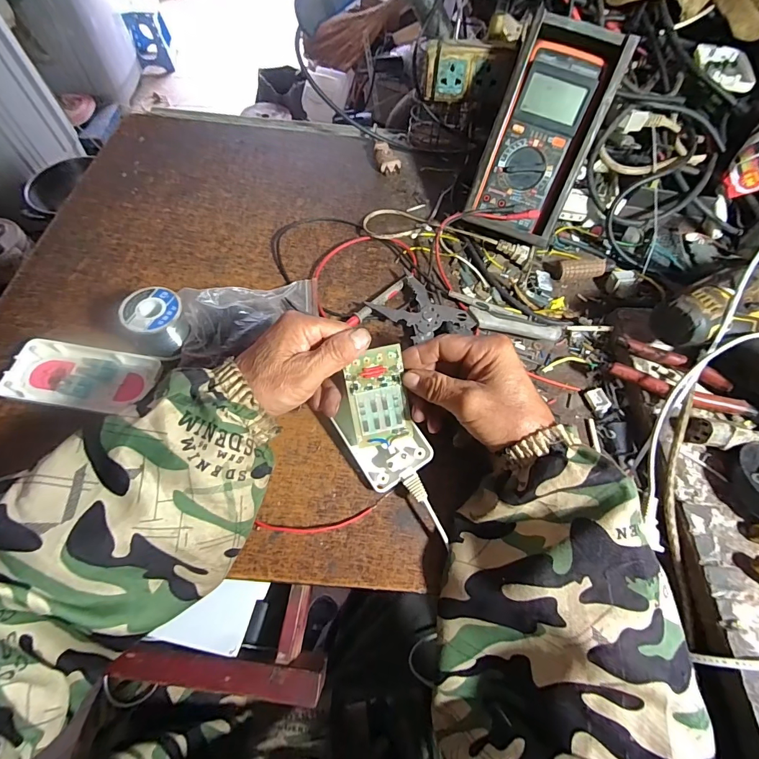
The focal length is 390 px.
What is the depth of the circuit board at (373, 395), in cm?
33.7
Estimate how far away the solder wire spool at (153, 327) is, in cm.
37.9
